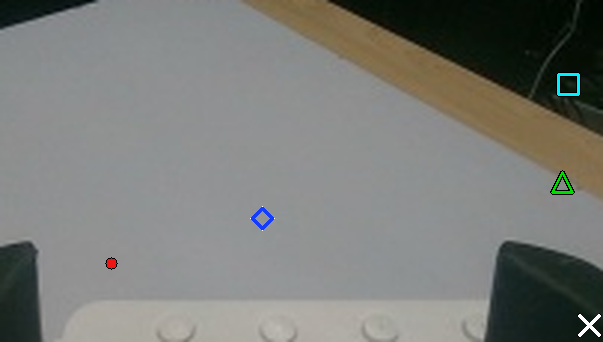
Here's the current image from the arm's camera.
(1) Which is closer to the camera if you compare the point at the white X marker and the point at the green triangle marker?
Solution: the point at the white X marker
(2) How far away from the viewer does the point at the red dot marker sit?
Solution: 32.1cm
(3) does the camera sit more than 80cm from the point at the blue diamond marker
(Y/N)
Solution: N
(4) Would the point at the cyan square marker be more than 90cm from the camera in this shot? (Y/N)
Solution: Y
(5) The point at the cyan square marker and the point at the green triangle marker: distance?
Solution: 176.6cm
